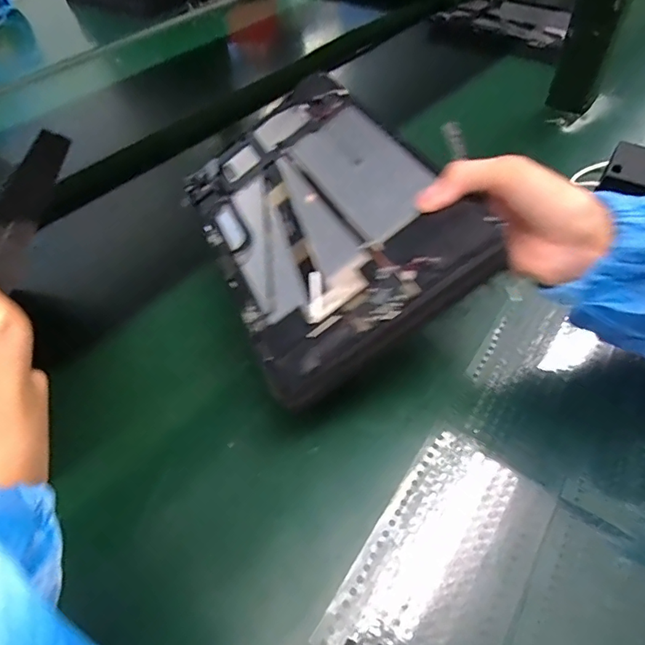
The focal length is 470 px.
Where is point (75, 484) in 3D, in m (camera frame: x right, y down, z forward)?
(-0.151, 0.099, 0.286)

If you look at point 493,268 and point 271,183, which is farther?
point 271,183

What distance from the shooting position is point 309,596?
0.257 m

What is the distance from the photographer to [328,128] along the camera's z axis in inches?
13.63

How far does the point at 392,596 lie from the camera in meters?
0.249

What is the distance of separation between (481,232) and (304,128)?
18.2cm

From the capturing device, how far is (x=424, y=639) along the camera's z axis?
236mm

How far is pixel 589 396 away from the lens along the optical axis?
34.0cm

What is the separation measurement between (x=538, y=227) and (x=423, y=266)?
6.3 cm

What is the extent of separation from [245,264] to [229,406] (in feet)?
0.325

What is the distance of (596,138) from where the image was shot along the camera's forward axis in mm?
530

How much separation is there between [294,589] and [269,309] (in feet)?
0.531

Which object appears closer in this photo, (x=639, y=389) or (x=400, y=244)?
(x=400, y=244)

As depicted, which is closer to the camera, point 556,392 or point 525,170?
point 525,170

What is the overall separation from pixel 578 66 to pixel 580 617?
1.685ft

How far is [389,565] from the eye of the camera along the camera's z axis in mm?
259

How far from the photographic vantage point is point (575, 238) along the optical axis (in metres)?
0.239

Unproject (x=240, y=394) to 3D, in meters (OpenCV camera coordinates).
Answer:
(-0.057, 0.050, 0.326)

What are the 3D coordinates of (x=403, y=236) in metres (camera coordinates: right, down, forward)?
(0.047, -0.050, 0.271)

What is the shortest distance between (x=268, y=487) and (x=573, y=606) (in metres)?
0.178

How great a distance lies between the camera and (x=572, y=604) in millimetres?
244
